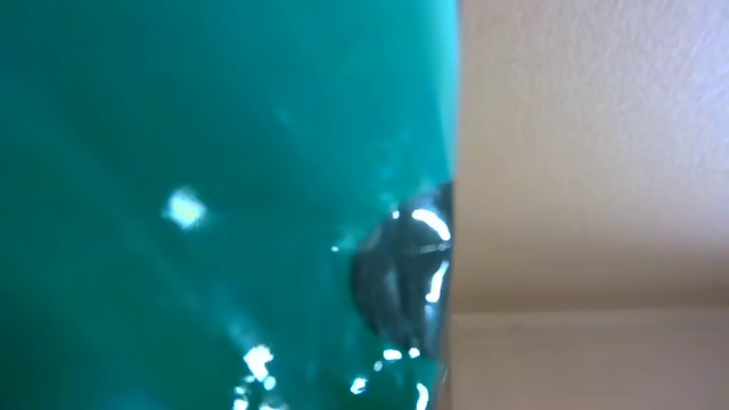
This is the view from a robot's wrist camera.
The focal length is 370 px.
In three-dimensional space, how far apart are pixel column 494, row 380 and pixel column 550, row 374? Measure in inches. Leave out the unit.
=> 3.5
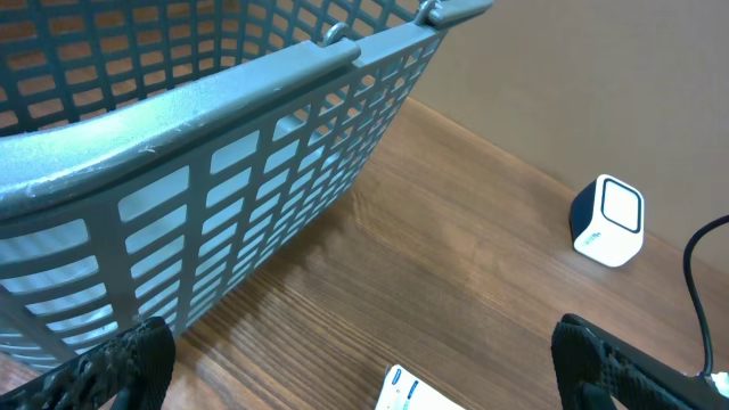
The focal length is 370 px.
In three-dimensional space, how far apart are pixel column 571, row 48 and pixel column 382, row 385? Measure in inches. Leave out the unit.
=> 22.4
